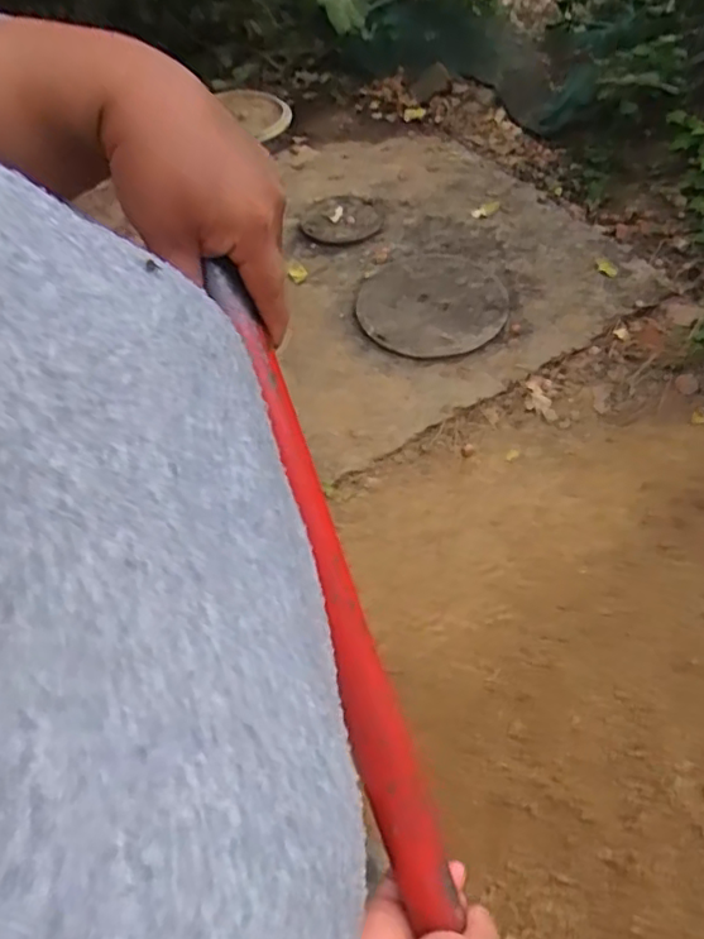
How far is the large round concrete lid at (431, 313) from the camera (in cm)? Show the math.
Endpoints: (354, 306), (509, 306)
Physical size ≈ 39.4 cm
Size in the image = 509 - 354 = 155 px
Focal length ≈ 710 px
Distance from the camera = focal length * physical size / size in the image = 710 * 39.4 / 155 = 180.5 cm
